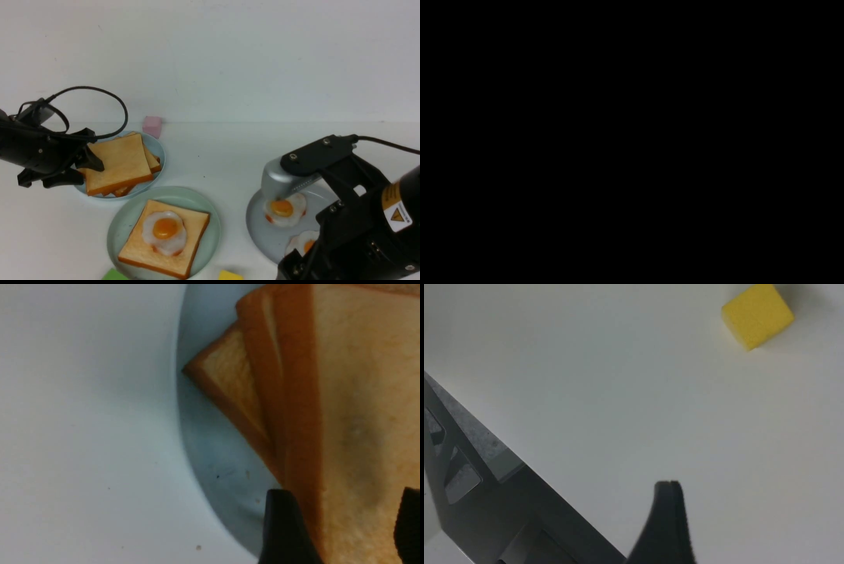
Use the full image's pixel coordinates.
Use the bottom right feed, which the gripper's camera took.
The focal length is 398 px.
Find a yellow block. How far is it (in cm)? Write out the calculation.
Pixel: (757, 314)
Edges: (741, 293), (772, 337)
Span in the image = √((772 - 741)² + (337 - 293)²) = 54 px
True span ≈ 3.6 cm
Depth = focal length × true span / span in the image = 398 × 3.6 / 54 = 26.5 cm
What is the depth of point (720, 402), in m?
0.312
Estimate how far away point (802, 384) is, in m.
0.296
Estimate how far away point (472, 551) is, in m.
0.435
